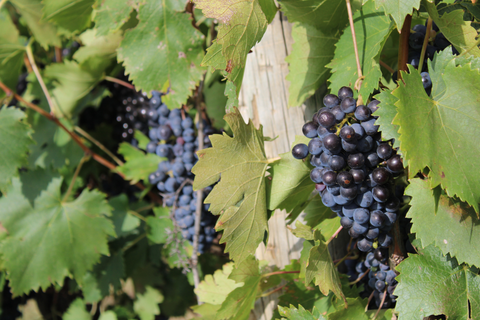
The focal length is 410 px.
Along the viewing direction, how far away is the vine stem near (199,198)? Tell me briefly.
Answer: Roughly 0.527 meters from the viewpoint.
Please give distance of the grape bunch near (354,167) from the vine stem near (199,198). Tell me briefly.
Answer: About 0.239 meters, straight-line.
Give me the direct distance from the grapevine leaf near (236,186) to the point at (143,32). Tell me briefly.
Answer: approx 0.249 meters
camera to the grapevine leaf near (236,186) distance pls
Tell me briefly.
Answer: Depth: 0.377 meters.
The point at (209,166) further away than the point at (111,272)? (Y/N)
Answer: N
